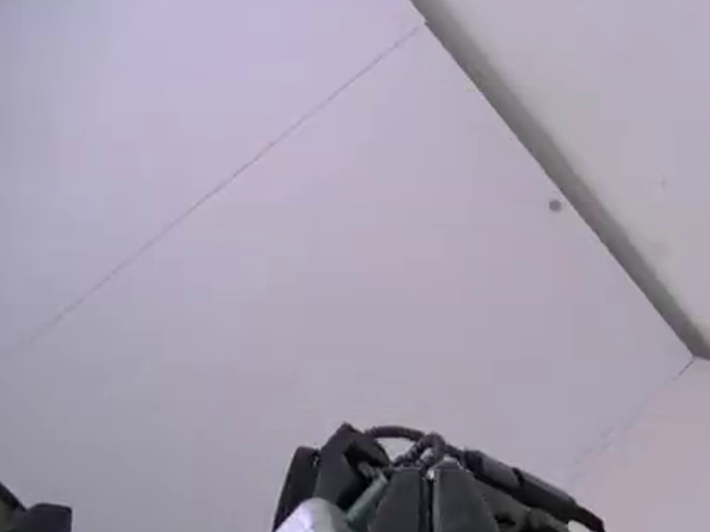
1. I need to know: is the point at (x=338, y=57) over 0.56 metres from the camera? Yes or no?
yes
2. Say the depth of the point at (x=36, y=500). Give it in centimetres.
84.0 centimetres
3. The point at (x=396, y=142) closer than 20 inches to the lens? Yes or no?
no
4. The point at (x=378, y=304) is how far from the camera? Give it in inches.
34.2 inches
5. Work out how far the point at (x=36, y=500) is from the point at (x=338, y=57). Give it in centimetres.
65.2 centimetres
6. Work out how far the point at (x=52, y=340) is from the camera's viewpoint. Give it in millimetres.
842 millimetres
